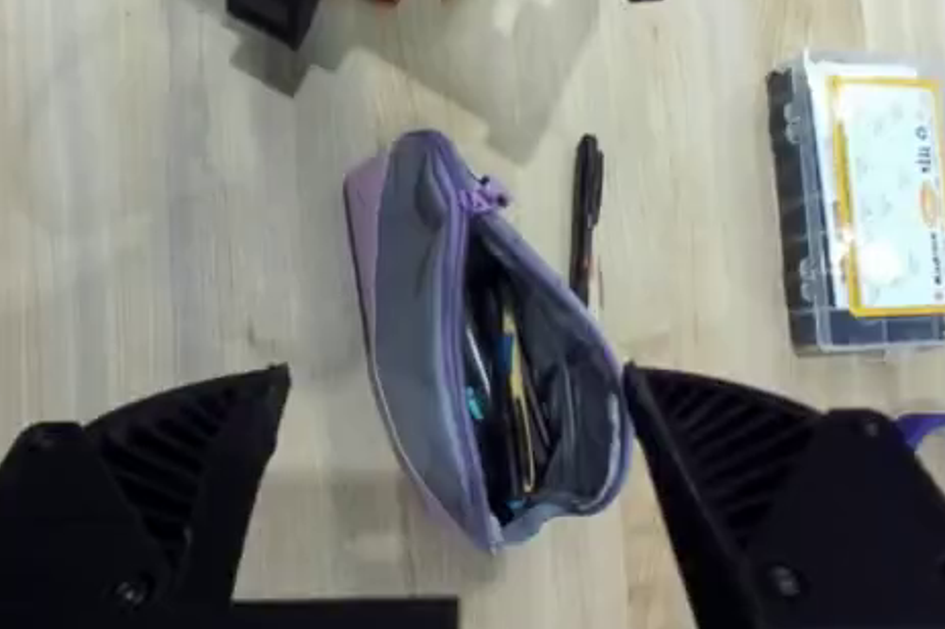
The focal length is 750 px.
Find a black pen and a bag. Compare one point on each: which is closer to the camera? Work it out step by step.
Black pen: at (588, 188), depth ≈ 45.6 cm
Bag: at (429, 229), depth ≈ 35.4 cm
Comparison: 35.4 < 45.6
Answer: bag
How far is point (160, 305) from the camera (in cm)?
39.2
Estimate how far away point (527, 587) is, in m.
0.43
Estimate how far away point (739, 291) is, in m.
0.49
